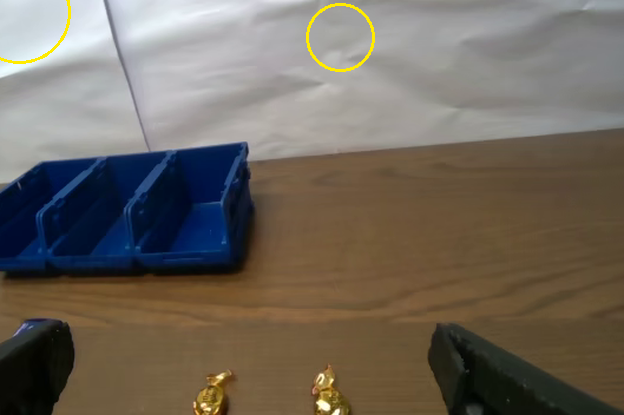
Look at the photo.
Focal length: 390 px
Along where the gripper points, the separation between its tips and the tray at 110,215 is 356 millimeters.
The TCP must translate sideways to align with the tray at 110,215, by 194 millimeters to the left.
